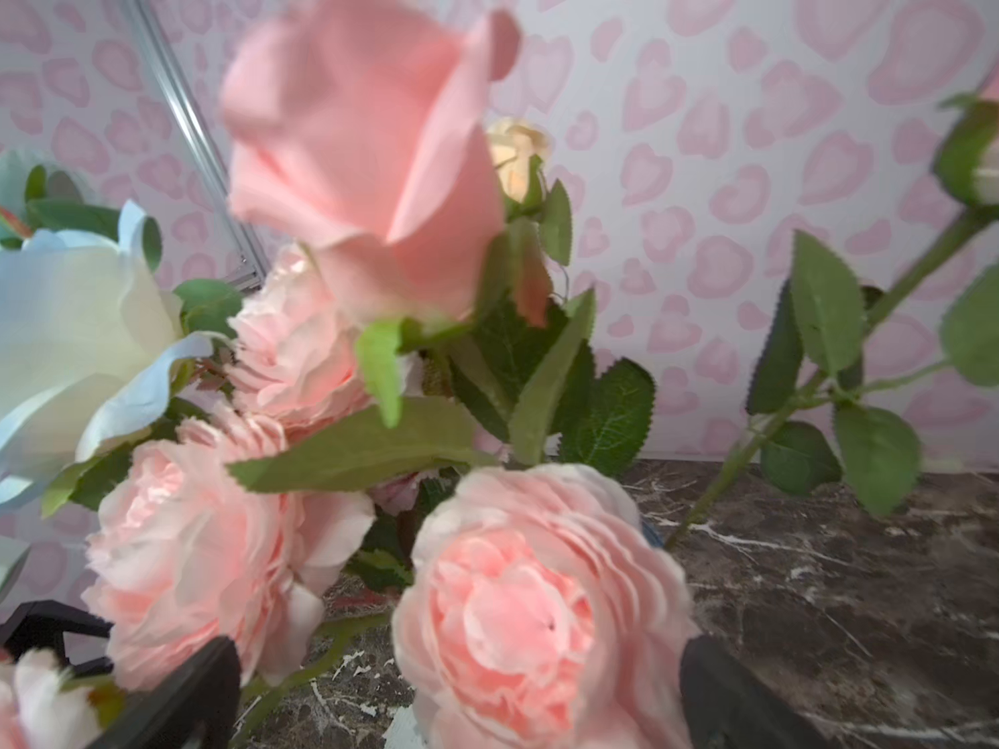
> My fingers vs the stem at 967,224: how far apart, left to right?
Right: 13.8 cm
> Tell me the along-axis distance from the gripper's tips to the stem at 967,224.
Approximately 6.8 cm
> Compute the up-down displacement of the stem at 967,224 from the gripper's pointing axis in the gripper frame.
Up: 7.4 cm
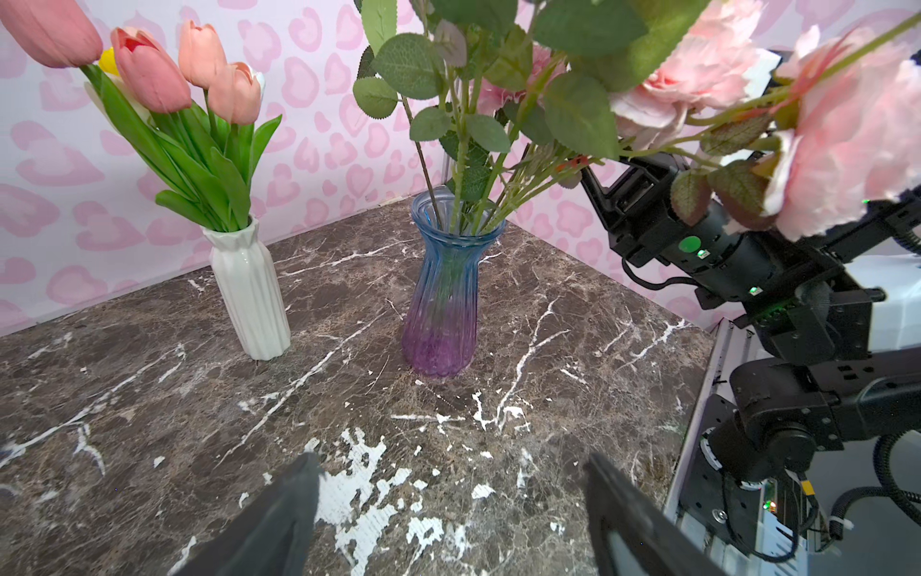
> My fingers vs the white vase at 241,258: how far apart, left to right?
Left: 22.2 cm
> Tell me the along-axis distance from the gripper's tips to the purple vase at 439,329.
Approximately 27.0 cm
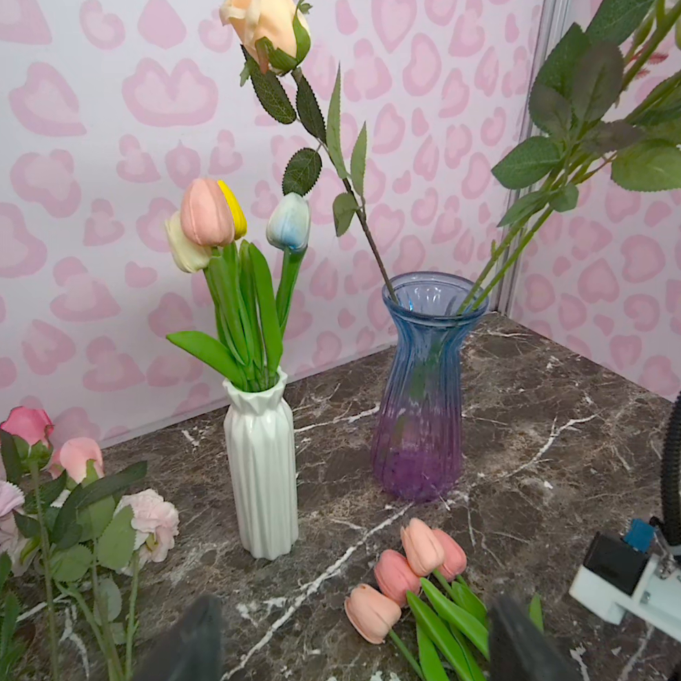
> My fingers vs the salmon-pink tulip at 425,555: how far apart, left to right?
Right: 6.3 cm
> Tell me the along-axis distance from the gripper's tips to the white vase at 260,425.
Approximately 25.5 cm
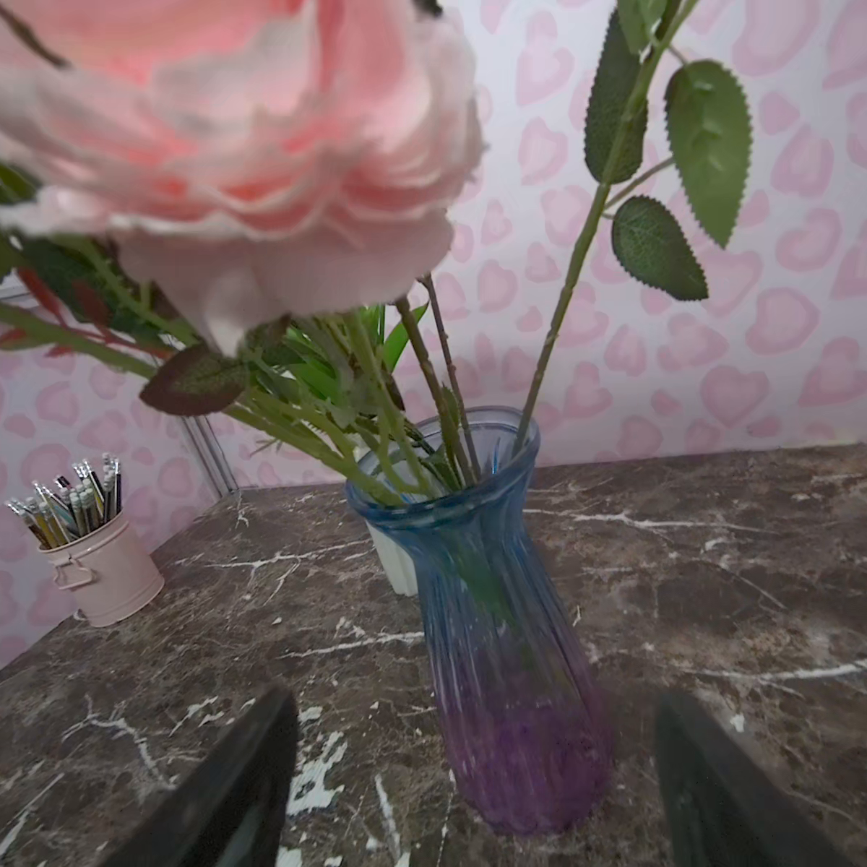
> My fingers vs the stem at 670,31: how far apart, left to right?
Right: 5.8 cm
> Tell me the along-axis distance from the gripper's tips to the vase at 521,706.
Approximately 10.2 cm
